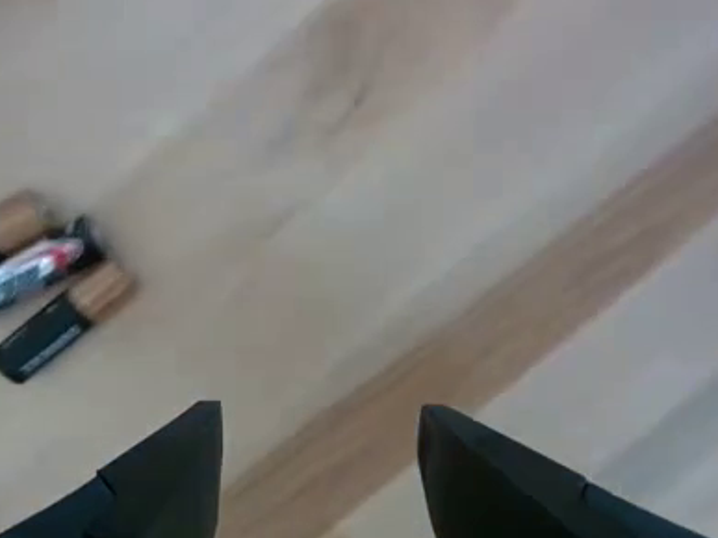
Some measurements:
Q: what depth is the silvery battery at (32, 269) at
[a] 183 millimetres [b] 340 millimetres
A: [a]
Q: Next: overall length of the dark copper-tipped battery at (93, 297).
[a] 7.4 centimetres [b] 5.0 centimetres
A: [b]
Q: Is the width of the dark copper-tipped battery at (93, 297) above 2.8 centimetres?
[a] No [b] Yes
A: [a]
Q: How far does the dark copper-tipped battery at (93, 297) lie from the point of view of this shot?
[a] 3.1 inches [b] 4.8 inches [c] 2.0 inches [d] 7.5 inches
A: [d]
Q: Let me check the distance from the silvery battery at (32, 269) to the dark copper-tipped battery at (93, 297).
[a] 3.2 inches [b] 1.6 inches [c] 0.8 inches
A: [c]
